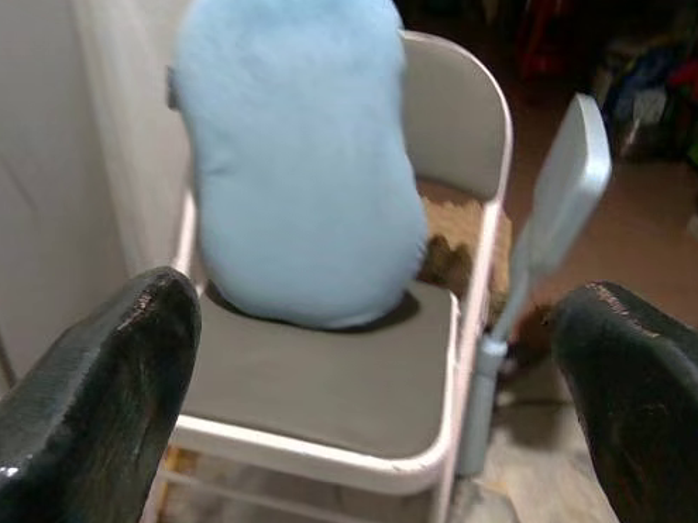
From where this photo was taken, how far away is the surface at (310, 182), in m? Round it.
0.72
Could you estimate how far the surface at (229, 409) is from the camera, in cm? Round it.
63
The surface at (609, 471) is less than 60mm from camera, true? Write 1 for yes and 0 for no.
0
